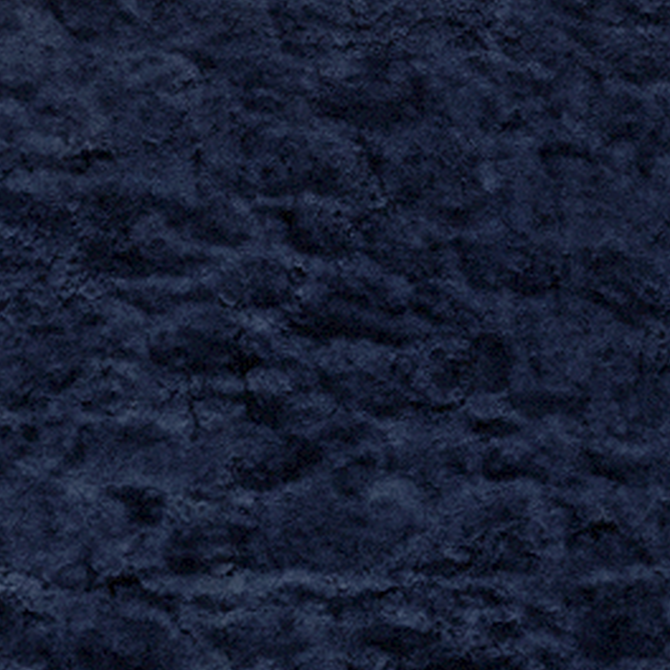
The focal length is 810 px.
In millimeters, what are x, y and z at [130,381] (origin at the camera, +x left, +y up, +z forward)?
(540, -134, 2097)

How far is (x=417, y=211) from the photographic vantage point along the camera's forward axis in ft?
8.06

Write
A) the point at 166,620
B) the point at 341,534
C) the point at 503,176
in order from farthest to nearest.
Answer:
the point at 503,176
the point at 341,534
the point at 166,620

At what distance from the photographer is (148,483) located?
202 centimetres

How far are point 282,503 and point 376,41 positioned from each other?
1423 millimetres

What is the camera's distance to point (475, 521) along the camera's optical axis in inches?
86.6

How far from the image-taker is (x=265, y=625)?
1981 millimetres

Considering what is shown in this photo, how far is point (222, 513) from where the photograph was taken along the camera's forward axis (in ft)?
6.70

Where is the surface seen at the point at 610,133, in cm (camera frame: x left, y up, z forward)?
(-84, 59, 270)

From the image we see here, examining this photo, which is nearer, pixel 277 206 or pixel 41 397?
pixel 41 397

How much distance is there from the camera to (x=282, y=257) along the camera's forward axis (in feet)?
7.58

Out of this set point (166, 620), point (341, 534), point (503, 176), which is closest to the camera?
point (166, 620)

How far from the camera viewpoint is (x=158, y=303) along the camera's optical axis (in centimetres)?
218

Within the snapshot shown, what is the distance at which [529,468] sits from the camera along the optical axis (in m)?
2.29

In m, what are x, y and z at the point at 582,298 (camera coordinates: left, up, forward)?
(-0.72, 0.09, 2.50)

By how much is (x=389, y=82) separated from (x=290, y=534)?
1377mm

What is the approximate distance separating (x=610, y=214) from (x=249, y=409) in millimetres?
1274

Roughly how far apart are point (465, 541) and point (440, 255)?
82 centimetres

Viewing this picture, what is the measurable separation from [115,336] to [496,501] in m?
1.12

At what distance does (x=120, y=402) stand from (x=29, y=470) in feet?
0.95

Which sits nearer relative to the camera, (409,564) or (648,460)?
(409,564)

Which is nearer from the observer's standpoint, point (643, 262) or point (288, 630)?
point (288, 630)

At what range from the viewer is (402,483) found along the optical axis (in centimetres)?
218
